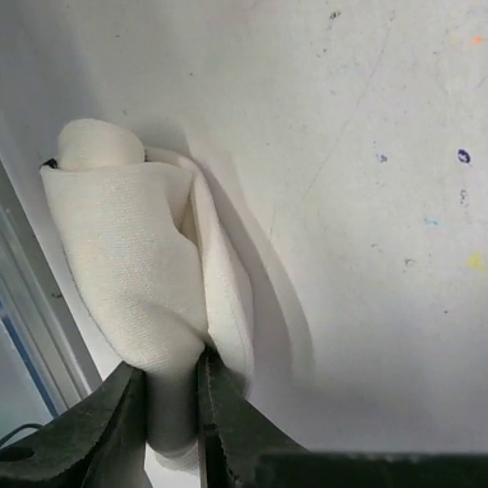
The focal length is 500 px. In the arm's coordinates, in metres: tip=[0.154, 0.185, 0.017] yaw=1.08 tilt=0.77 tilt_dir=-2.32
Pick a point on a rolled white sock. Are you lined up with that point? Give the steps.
Rolled white sock: at (134, 257)
Where the gripper would land if lowered straight down: (200, 341)
Error right in the image ≈ 0.004 m
Error up in the image ≈ 0.048 m
Image right, in the arm's axes = (cos(yaw), sin(yaw)) = (cos(1.08), sin(1.08)) = (0.471, 0.882)
Image up, in the arm's axes = (-sin(yaw), cos(yaw)) = (-0.882, 0.471)
Move = error right * image right + error up * image up = 0.004 * (0.471, 0.882) + 0.048 * (-0.882, 0.471) = (-0.040, 0.026) m
Goal = tip + move = (0.154, 0.185) + (-0.040, 0.026) = (0.114, 0.211) m
Distance to move = sqrt((-0.040)^2 + 0.026^2) = 0.048 m
Lined up (within 0.02 m)? 0.048 >= 0.02, so no
